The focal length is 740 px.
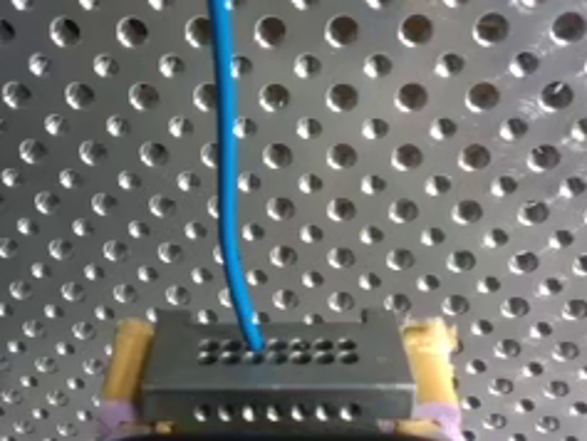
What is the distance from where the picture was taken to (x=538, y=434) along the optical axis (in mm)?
298

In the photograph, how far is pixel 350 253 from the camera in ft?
0.843

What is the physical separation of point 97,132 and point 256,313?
0.088 m

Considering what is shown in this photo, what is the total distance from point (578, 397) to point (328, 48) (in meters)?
0.167

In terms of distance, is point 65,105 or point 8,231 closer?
point 65,105

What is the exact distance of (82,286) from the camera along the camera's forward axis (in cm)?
27.4

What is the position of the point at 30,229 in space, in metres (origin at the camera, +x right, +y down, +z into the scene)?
(-0.094, 0.003, 0.263)

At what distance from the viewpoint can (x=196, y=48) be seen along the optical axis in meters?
0.216

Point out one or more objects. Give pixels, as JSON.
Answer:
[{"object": "connector", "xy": [276, 360]}]

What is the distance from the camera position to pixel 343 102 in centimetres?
22.6

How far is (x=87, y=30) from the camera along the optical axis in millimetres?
216

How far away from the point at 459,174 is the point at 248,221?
7.0 cm

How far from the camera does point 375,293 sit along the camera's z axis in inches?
10.39

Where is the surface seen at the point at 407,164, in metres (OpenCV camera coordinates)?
(0.036, -0.017, 0.235)

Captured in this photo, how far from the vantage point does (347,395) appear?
11.2cm

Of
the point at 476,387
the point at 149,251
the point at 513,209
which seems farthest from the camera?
the point at 476,387

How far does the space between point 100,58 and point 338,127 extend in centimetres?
7.4

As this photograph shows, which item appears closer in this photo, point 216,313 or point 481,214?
point 481,214
